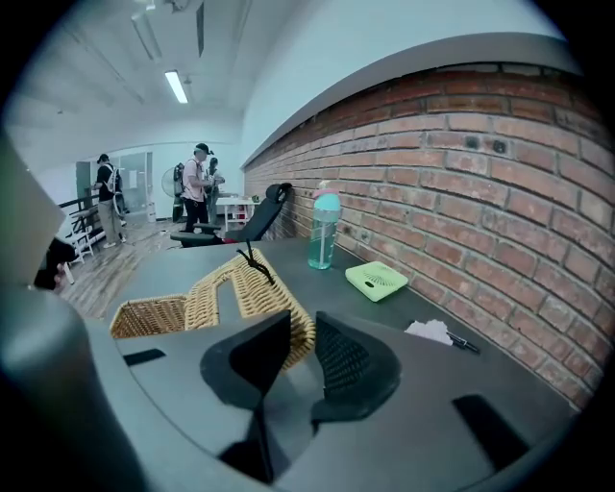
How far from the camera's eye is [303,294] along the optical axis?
354 mm

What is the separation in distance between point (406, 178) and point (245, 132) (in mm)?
3520

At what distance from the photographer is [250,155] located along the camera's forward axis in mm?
2019

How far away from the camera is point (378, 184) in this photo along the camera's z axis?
47.3 cm

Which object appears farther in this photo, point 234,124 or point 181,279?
point 234,124

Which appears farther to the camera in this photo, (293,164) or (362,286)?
(293,164)

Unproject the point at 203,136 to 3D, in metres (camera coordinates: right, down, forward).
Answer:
(-2.806, -2.881, 2.962)

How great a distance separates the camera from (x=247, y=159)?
91.74 inches

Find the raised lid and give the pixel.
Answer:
[240, 287]

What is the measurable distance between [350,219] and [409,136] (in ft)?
1.253

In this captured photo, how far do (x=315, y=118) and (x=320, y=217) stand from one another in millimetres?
749

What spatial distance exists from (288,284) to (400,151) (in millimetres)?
540

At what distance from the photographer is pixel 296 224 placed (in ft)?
3.531

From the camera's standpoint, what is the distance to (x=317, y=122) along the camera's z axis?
72.1 centimetres

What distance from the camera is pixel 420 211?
14.14 inches

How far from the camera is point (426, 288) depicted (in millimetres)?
354

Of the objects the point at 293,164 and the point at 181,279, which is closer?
the point at 181,279

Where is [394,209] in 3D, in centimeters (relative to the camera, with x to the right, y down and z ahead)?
(29.2, -10.7, 43.3)
